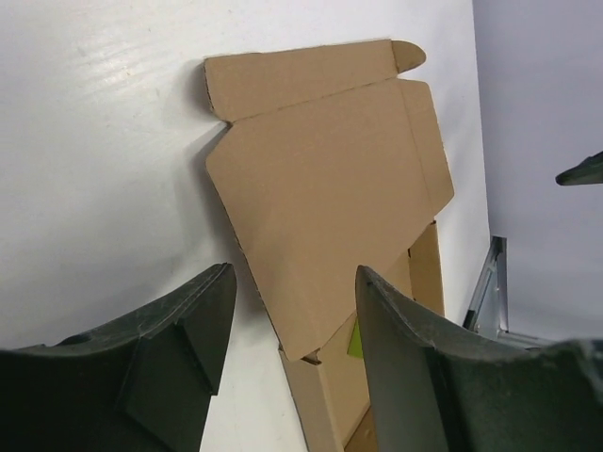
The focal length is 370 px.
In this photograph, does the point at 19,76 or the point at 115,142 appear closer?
the point at 19,76

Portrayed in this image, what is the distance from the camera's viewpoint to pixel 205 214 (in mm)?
175

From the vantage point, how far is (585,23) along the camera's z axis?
0.48m

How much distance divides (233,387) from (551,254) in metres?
0.71

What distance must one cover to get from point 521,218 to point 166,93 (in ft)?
2.32

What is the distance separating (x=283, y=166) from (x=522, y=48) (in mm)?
523

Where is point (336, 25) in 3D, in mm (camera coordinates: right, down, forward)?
(21, -137, 247)

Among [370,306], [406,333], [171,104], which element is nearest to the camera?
[406,333]

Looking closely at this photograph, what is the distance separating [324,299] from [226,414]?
0.265 feet

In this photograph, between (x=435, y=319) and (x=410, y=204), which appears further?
(x=410, y=204)

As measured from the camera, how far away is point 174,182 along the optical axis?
0.16 meters

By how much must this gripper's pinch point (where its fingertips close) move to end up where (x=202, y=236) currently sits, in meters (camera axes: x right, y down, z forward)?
(-0.044, -0.013, 0.025)

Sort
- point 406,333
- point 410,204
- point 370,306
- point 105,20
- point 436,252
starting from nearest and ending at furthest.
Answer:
point 406,333, point 370,306, point 105,20, point 410,204, point 436,252

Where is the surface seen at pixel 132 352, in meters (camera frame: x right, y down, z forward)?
(-0.030, 0.021, 0.063)

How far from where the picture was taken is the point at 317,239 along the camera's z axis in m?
0.21

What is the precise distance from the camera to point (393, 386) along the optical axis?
0.265ft

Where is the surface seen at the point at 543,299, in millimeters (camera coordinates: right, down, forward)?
(498, 147, 765)

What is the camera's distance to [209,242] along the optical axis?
0.18 meters

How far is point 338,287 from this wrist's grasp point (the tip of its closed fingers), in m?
0.08

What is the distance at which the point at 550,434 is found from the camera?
0.04 m

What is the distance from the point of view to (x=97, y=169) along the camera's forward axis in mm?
134

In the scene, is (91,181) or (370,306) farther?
(91,181)

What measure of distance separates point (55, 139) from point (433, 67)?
38.3 cm

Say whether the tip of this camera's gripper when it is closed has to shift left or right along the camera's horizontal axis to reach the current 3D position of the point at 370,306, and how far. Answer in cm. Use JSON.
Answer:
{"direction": "right", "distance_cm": 2.4}

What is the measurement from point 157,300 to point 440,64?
16.57 inches

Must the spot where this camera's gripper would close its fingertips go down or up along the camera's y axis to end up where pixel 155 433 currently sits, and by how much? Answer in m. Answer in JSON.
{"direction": "down", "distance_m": 0.027}

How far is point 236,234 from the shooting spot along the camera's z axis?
6.57 inches
